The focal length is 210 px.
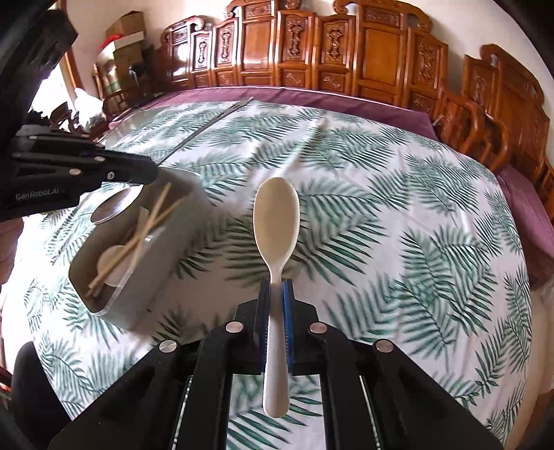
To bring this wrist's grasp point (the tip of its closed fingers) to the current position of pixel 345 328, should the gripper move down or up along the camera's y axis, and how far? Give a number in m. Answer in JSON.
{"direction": "down", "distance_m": 0.053}

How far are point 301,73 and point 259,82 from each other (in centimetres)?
27.1

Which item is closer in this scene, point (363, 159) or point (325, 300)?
point (325, 300)

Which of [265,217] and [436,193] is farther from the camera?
[436,193]

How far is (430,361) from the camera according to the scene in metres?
0.14

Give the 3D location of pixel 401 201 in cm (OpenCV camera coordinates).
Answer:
(18.4, -4.7, 27.0)

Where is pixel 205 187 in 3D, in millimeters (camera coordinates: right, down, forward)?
(-109, -71, 313)

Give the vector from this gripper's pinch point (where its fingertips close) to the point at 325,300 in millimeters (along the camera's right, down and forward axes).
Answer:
(48, 29, 69)

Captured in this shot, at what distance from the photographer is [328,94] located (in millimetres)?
865

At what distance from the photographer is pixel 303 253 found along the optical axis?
233 millimetres

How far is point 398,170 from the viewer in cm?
31.4

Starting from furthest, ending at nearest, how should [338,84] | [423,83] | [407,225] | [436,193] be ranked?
[338,84], [423,83], [436,193], [407,225]

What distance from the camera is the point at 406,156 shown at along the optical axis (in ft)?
1.12

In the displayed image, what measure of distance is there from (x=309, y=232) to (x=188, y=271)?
149 mm

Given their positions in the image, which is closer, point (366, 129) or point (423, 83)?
point (366, 129)

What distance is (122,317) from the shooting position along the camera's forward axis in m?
0.17

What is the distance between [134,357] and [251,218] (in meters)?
0.22

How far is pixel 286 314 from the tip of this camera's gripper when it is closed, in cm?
3.9

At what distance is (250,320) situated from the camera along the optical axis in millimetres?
86

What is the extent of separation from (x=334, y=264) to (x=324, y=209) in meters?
0.08

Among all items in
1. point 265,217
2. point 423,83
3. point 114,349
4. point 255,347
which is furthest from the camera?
point 423,83

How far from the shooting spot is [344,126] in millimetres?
413

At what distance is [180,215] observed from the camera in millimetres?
218

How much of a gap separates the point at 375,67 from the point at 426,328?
3.728 ft

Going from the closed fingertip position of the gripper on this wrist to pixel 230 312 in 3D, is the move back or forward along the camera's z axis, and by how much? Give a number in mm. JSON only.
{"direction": "forward", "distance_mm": 69}

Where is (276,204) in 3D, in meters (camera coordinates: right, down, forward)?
(0.001, -0.020, 0.146)

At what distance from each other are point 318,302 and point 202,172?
276 mm
